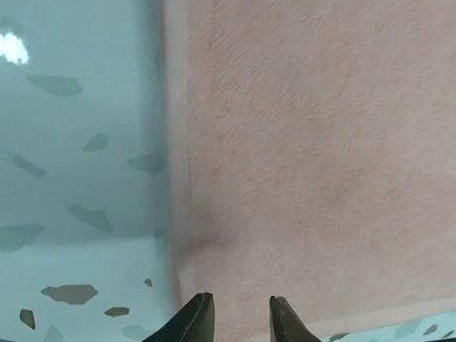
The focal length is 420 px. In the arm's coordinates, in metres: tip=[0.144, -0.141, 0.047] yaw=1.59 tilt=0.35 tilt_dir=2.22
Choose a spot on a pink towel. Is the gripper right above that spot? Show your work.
Pink towel: at (383, 135)
Where the gripper would land: (218, 240)
Error right in the image ~ 0.073 m
Error up in the image ~ 0.038 m
Image right, in the arm's axes = (cos(yaw), sin(yaw)) = (cos(1.59), sin(1.59)) = (-0.019, 1.000)
Image up, in the arm's axes = (-sin(yaw), cos(yaw)) = (-1.000, -0.019)
Move = error right * image right + error up * image up = 0.073 * (-0.019, 1.000) + 0.038 * (-1.000, -0.019) = (-0.039, 0.072) m
Goal = tip + move = (0.144, -0.141) + (-0.039, 0.072) = (0.105, -0.069) m
Distance to move = sqrt((-0.039)**2 + 0.072**2) = 0.082 m
Lined up (within 0.02 m)? 0.082 >= 0.02, so no
